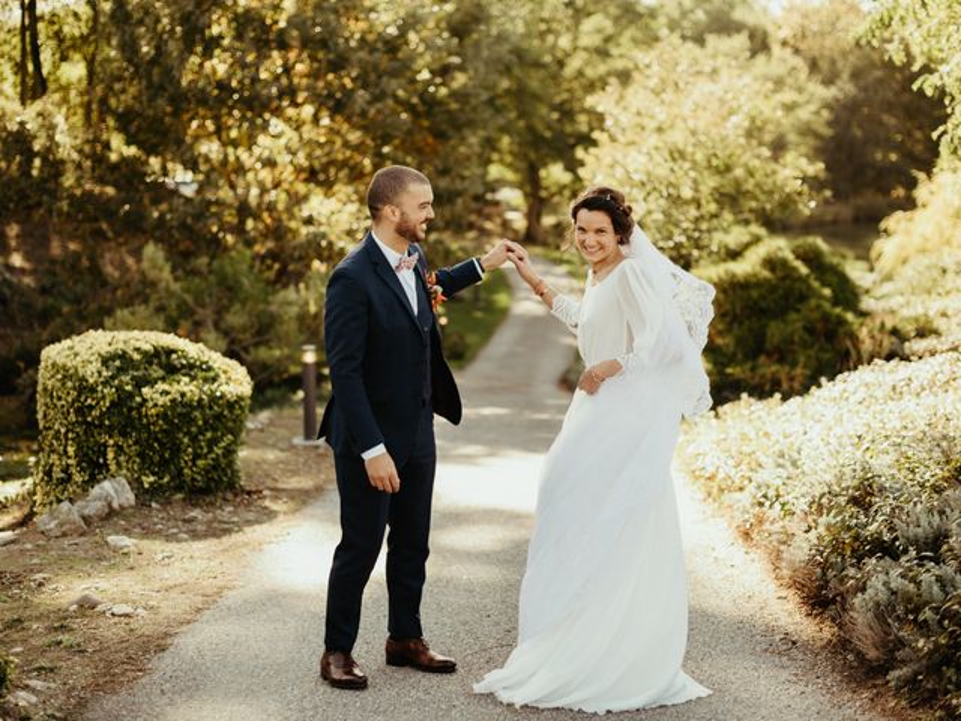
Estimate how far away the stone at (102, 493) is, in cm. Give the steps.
Edge pixels: (85, 499), (119, 499)
Real span ~ 24.9 cm
Apparent span = 119 - 85 = 34 px
Focal length ~ 1110 px
Depth = focal length * real span / apparent span = 1110 * 24.9 / 34 = 812.9 cm
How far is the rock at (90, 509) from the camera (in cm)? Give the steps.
Edge pixels: (79, 515), (107, 500)
Real span ~ 23.2 cm
Apparent span = sqrt((107 - 79)**2 + (515 - 500)**2) = 32 px
Depth = focal length * real span / apparent span = 1110 * 23.2 / 32 = 804.8 cm
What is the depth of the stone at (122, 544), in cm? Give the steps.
Edge pixels: (105, 541), (136, 545)
Real span ~ 20.7 cm
Apparent span = sqrt((136 - 105)**2 + (545 - 541)**2) = 31 px
Depth = focal length * real span / apparent span = 1110 * 20.7 / 31 = 741.2 cm
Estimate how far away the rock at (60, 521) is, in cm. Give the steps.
Edge pixels: (39, 531), (78, 510)
Real span ~ 31.8 cm
Apparent span = sqrt((78 - 39)**2 + (531 - 510)**2) = 44 px
Depth = focal length * real span / apparent span = 1110 * 31.8 / 44 = 802.2 cm
